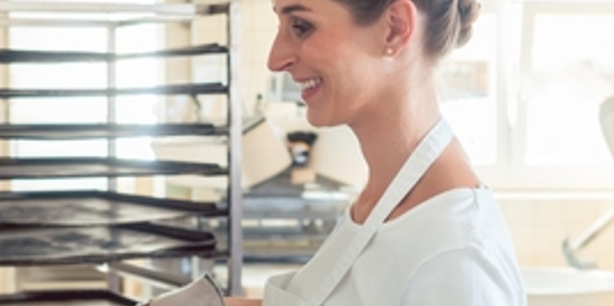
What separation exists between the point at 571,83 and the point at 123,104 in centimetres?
256

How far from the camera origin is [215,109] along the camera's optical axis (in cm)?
550

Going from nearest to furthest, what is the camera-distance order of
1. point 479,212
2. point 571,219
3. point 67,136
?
point 479,212, point 67,136, point 571,219

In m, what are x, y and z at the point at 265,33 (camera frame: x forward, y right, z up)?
(5.58, -0.20, 0.57)

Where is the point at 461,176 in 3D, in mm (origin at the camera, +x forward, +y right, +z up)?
(1550, 198, -30)

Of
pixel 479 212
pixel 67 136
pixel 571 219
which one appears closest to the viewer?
pixel 479 212

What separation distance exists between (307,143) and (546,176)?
1709 millimetres

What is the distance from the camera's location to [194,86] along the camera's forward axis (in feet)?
10.7

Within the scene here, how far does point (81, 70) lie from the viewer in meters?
7.66

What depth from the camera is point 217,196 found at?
524 cm

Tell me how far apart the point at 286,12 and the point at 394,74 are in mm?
165

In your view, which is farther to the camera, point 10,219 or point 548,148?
point 548,148

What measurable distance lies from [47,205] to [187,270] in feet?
1.63

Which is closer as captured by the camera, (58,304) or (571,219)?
(58,304)

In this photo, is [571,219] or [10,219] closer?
[10,219]

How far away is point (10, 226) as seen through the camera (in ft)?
10.2

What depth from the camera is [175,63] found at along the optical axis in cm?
543

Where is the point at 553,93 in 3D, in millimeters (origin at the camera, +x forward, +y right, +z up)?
(6236, 1260, 310)

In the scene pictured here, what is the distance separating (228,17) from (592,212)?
329 centimetres

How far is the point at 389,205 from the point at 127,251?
1692 mm

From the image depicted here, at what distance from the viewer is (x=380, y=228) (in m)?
1.53

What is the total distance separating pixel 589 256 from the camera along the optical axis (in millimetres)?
5902

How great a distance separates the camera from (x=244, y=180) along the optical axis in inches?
193
